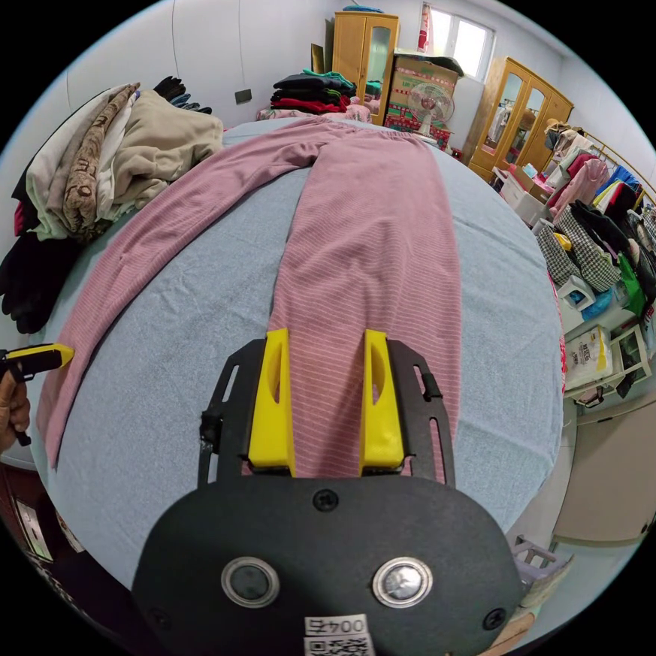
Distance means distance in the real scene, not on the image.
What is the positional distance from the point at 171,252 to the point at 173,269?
31 mm

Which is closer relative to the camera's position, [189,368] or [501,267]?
[189,368]

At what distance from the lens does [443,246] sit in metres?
0.250

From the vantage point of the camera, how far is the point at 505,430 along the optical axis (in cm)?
15.2

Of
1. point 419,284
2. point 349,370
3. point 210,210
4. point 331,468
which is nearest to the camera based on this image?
point 331,468

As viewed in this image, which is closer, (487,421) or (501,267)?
(487,421)

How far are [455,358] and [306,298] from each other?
0.159 meters

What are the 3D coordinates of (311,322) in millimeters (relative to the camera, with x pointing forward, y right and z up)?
(196, -15, 5)

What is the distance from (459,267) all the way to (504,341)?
0.351ft

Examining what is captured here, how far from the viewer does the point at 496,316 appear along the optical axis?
211mm

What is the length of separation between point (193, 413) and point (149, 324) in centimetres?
12.9

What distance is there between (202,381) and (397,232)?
10.53 inches

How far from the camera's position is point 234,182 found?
12.84 inches

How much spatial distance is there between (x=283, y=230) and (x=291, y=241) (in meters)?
0.044

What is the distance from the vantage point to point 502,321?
20.9cm

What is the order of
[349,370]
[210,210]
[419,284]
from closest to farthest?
[349,370]
[419,284]
[210,210]

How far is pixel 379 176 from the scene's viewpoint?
0.323 meters

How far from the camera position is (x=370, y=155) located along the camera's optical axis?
1.195ft

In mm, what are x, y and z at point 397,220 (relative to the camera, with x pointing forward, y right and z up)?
(247, 90, 141)

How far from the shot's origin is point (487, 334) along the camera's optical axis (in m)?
0.200

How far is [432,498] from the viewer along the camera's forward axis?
0.041m

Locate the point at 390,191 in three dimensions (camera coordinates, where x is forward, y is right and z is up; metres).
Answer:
(0.302, 0.103, 0.228)

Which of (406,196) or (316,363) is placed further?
(406,196)
